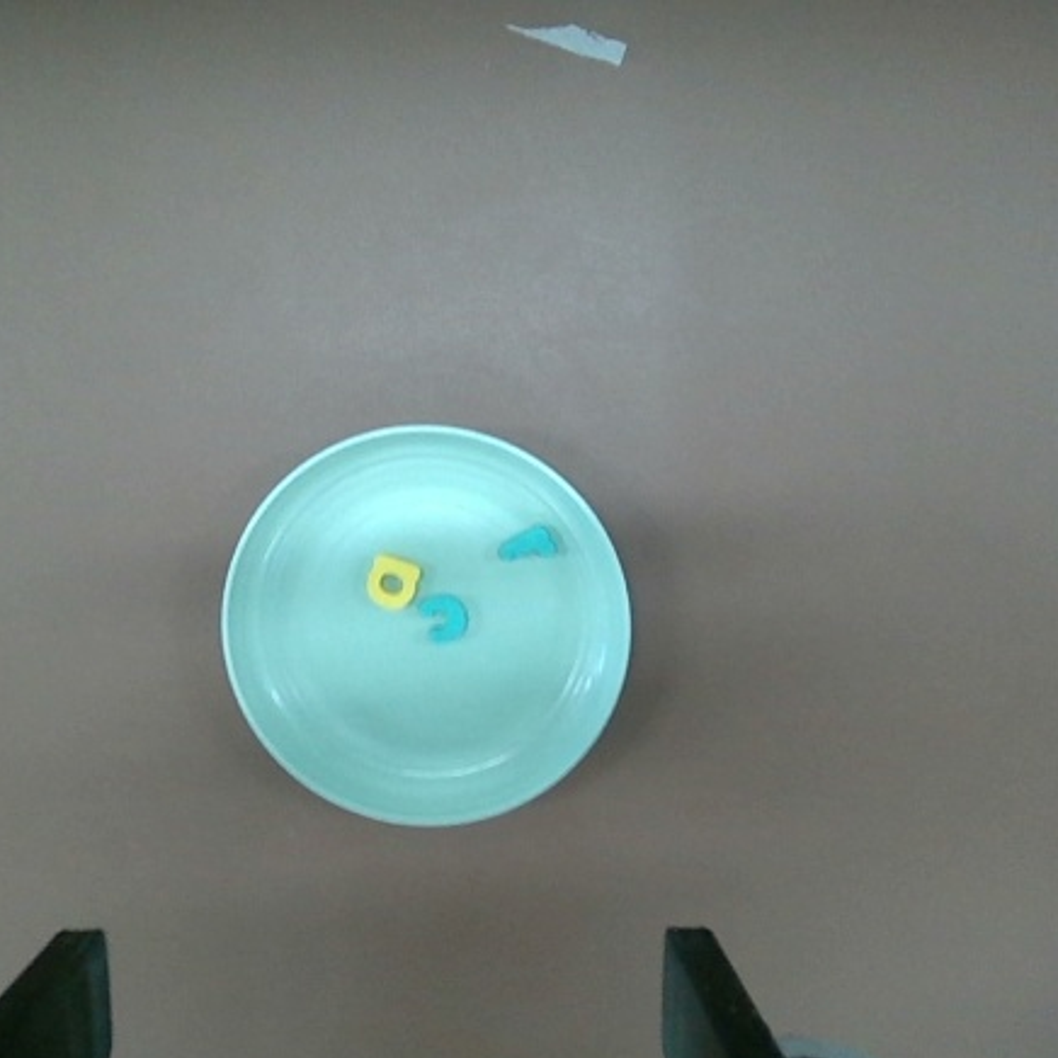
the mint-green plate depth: 19 in
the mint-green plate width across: 8 in
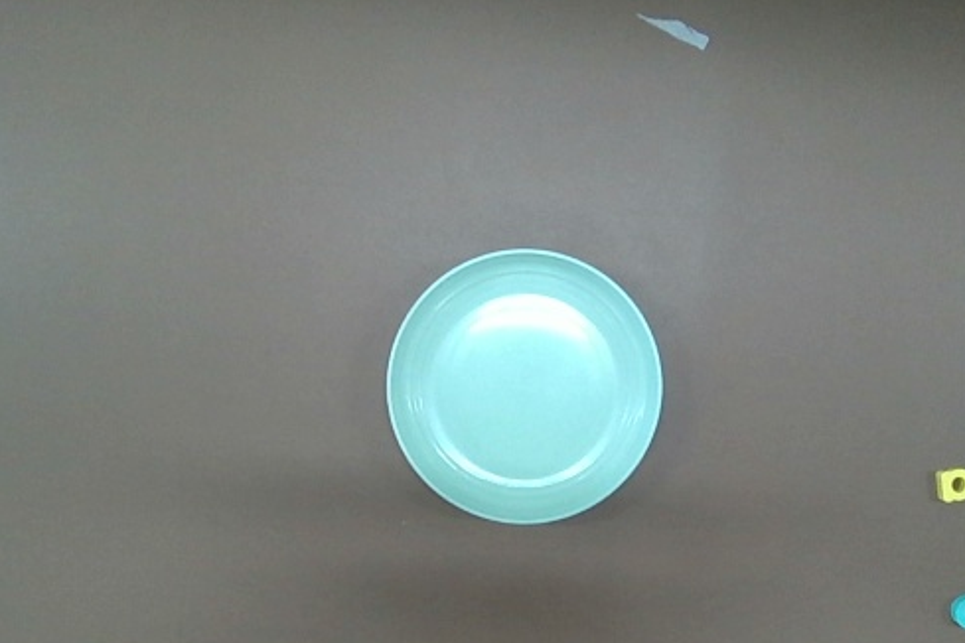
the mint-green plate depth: 22 in
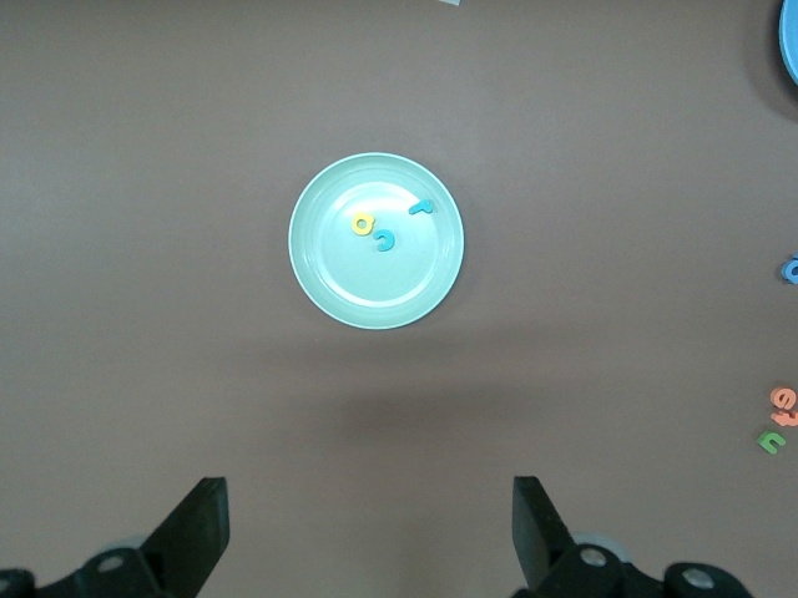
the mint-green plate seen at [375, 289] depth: 22 in
